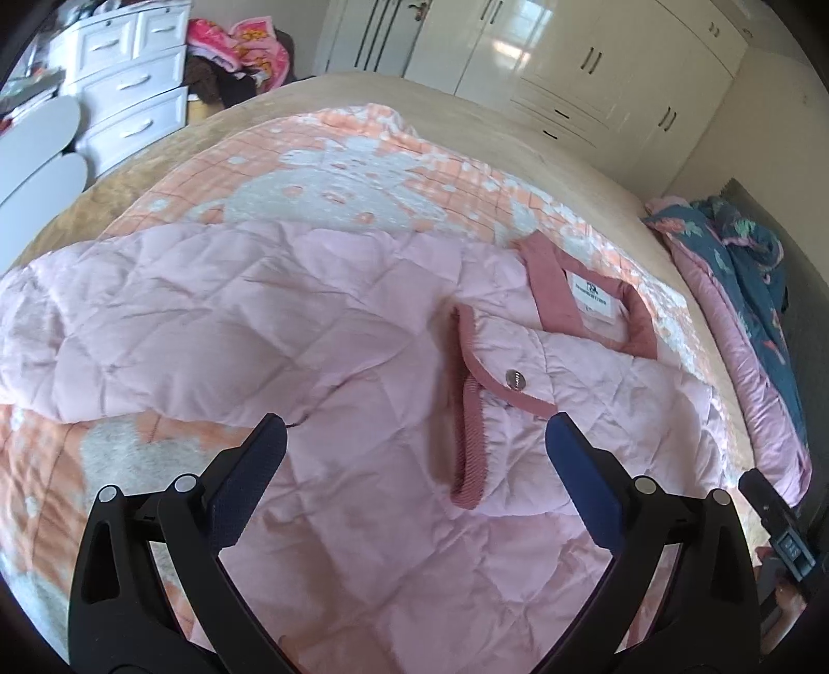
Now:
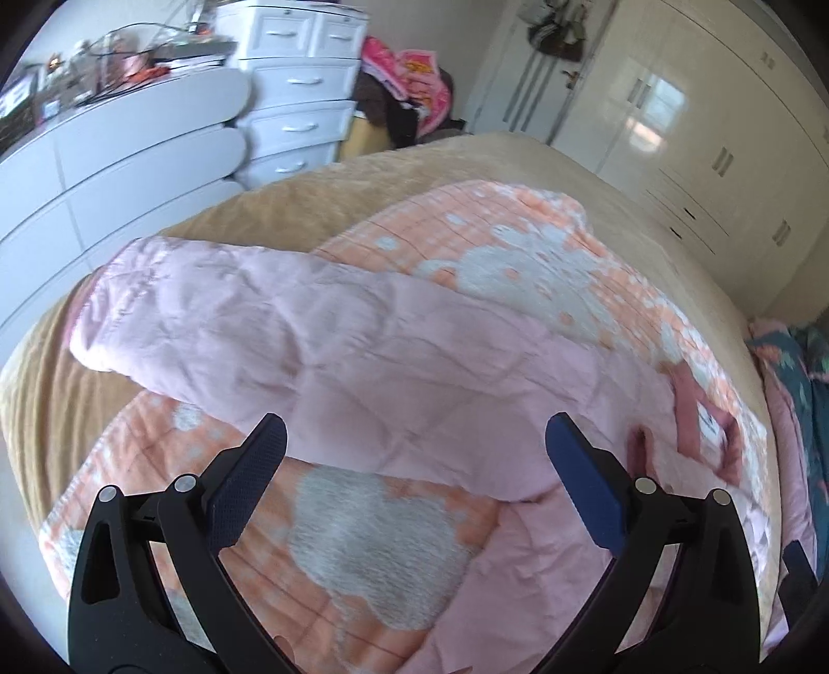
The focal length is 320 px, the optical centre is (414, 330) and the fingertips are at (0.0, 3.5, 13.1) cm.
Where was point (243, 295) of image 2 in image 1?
[31, 297]
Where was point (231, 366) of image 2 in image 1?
[19, 356]
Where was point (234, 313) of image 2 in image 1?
[25, 314]
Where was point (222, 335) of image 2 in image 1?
[15, 334]
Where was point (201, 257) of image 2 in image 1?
[13, 280]
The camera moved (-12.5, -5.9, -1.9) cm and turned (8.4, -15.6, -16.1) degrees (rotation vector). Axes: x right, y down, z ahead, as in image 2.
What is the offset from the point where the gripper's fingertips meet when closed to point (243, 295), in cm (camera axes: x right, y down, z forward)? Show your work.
In image 1: (31, 297)
Lens distortion: too large to triangulate
Depth ≈ 20.9 cm
Right of the camera ≈ -12.5 cm
Down from the camera ≈ -2.5 cm
Offset = (right, down, depth) − fingertips = (-12.5, -2.5, 20.9) − (0.0, 3.5, 13.1) = (-12.5, -6.0, 7.8) cm
If I closed now, would that point be between the fingertips? no
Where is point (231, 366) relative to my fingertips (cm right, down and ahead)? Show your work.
In image 1: (19, 356)
Lens distortion: too large to triangulate
Depth ≈ 17.3 cm
Right of the camera ≈ -11.3 cm
Down from the camera ≈ 2.2 cm
Offset = (right, down, depth) − fingertips = (-11.3, 2.2, 17.3) − (0.0, 3.5, 13.1) = (-11.3, -1.3, 4.2) cm
If I closed now, would that point be between the fingertips? no
